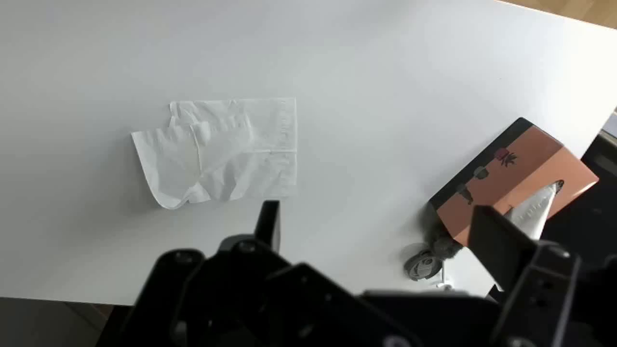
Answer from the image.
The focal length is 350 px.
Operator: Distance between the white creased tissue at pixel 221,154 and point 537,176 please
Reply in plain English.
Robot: Around 0.550 m, point to point.
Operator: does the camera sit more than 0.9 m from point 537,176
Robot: no
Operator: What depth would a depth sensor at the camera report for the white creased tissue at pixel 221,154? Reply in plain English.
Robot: That's 0.655 m.
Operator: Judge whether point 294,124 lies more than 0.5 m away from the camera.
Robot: yes
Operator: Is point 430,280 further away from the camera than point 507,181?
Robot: yes
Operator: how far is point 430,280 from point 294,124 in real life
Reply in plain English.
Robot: I get 0.556 m.
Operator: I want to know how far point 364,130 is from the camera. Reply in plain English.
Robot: Its depth is about 0.660 m.
